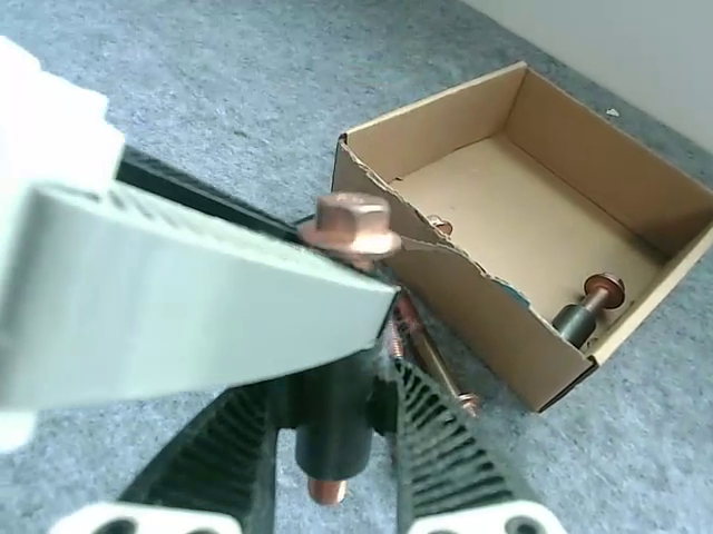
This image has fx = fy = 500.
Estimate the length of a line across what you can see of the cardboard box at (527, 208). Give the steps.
Physical size ≈ 15.1 cm
Endpoints: (418, 102), (642, 320)
Size in pixels = √((642 − 418)² + (320 − 102)²) = 313 px
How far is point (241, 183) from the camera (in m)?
0.281
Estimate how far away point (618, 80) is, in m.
0.422
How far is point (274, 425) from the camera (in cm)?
9.9
